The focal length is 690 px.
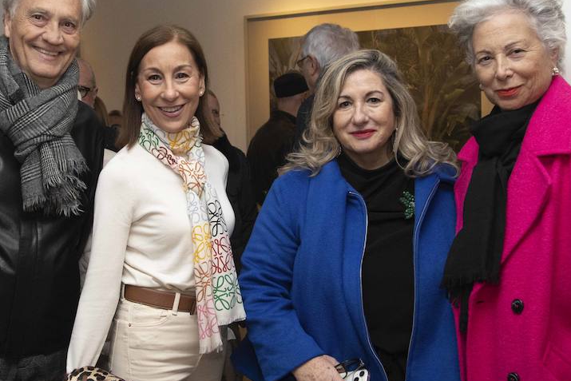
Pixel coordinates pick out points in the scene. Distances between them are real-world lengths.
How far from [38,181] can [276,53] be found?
4.64 metres

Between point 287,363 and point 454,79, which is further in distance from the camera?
point 454,79

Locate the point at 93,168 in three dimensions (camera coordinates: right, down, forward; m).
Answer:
(-0.59, -0.07, 2.08)

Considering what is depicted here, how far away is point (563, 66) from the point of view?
1.98 meters

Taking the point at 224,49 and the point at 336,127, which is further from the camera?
the point at 224,49

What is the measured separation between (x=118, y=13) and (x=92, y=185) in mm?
5443

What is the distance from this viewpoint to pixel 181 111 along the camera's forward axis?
1996 millimetres

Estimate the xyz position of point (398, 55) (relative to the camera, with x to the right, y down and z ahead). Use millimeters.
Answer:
(931, -1126, 5798)

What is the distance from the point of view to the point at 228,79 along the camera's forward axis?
21.2 feet

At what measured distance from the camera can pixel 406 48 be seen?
18.9 feet

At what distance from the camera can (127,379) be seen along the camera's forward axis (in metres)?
1.89

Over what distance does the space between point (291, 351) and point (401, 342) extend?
28 cm

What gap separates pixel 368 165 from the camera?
6.44 ft

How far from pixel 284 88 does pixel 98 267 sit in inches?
85.6

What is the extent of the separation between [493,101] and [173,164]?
88 centimetres

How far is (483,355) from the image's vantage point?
67.0 inches

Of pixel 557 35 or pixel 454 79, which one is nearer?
pixel 557 35

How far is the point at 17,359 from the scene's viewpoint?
72.9 inches

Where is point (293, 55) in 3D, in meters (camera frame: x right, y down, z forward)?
(0.07, -1.21, 6.19)

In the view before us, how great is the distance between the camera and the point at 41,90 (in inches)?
75.0

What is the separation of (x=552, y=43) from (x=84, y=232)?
1370 millimetres
